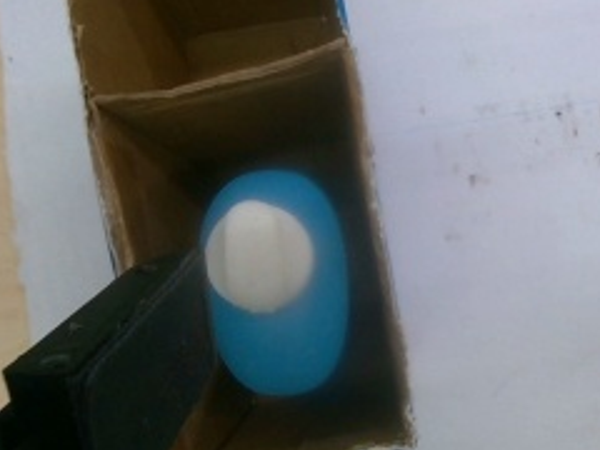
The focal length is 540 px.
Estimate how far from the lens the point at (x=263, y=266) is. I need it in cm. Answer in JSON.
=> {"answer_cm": 16.6}
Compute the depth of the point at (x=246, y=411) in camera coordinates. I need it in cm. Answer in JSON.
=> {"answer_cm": 31.5}
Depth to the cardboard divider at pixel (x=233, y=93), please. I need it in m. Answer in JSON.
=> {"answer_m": 0.222}
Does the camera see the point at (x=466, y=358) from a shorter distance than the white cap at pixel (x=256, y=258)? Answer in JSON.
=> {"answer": false}
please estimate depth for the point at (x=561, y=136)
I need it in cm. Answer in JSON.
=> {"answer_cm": 35.0}
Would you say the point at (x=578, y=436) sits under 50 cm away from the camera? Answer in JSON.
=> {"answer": true}
